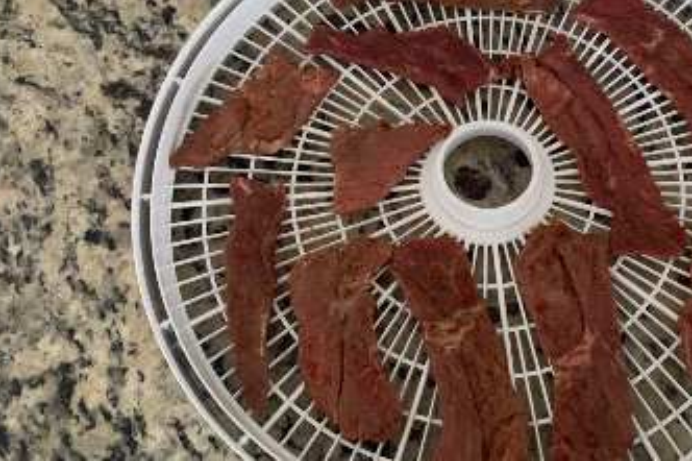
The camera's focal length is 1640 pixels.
[request] How long does the marinated beef slice at (253, 282) measure from end to end?
[reply] ~11 cm
[request] To grasp the marinated beef slice at (253, 282), what opening width is needed?
[reply] ~2 cm
[request] Estimate the circular center hub at (488, 182)'s real width, not how big it looks in the image.
[reply] ~7 cm
[request] Estimate the true distance between the marinated beef slice at (253, 282) and the circular center hub at (488, 182).
[reply] ~13 cm
[request] The center hole of tray width?
[reply] ~4 cm
[request] Compute the depth of the circular center hub at (488, 182) in camera coordinates.
[reply] ~82 cm
